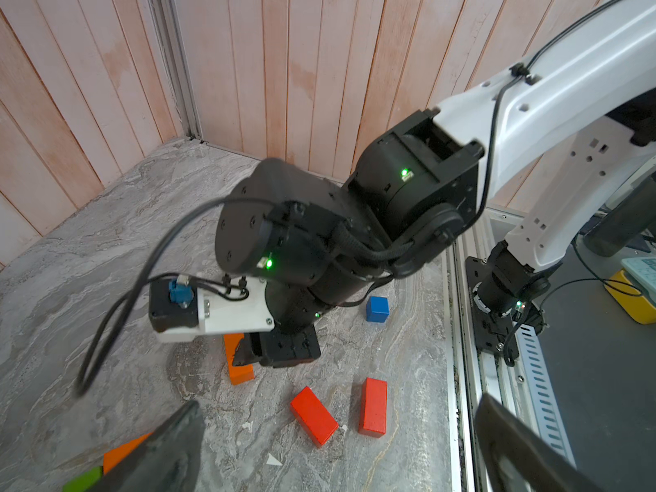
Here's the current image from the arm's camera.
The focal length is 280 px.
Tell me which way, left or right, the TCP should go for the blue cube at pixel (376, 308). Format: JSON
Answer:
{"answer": "right"}
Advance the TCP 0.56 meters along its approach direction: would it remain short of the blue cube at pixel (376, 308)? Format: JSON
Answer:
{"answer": false}
